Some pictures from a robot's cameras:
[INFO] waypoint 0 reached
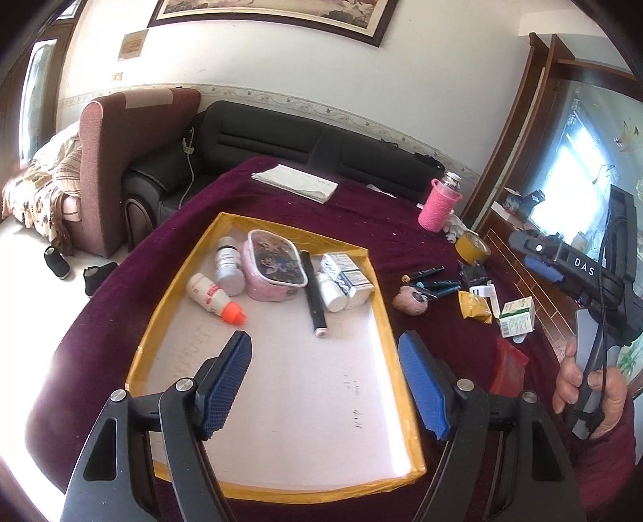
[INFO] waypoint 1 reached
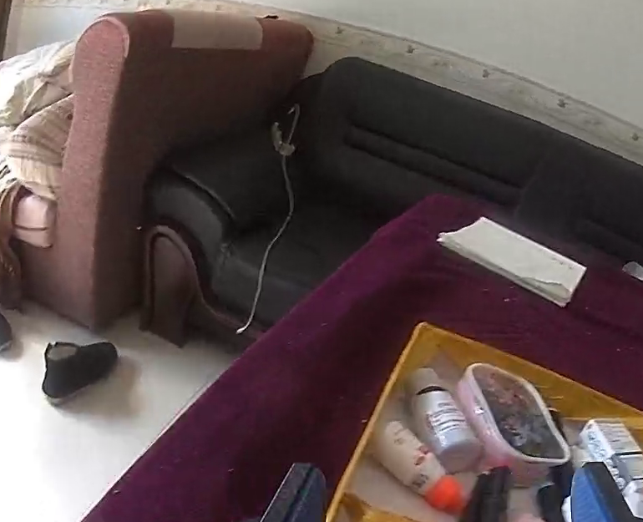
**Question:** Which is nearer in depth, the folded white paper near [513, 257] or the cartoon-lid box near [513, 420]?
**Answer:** The cartoon-lid box

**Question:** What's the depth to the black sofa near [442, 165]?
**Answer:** About 157.4 centimetres

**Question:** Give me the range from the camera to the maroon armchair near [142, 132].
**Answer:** About 124.0 centimetres

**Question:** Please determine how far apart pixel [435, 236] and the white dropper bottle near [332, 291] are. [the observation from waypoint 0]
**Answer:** About 47.9 centimetres

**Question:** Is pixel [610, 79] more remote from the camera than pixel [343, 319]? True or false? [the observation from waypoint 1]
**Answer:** True

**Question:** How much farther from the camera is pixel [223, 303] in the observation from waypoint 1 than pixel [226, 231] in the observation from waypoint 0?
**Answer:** 104.6 centimetres

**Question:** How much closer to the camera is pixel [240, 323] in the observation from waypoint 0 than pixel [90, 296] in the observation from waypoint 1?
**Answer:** 113.4 centimetres

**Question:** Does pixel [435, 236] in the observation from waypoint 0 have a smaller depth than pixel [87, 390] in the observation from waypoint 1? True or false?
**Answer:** True

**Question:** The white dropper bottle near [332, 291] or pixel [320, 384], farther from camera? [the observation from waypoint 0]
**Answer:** The white dropper bottle near [332, 291]

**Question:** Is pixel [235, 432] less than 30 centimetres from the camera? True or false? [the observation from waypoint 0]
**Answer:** True

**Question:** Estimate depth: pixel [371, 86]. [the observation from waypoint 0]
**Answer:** About 131.0 centimetres

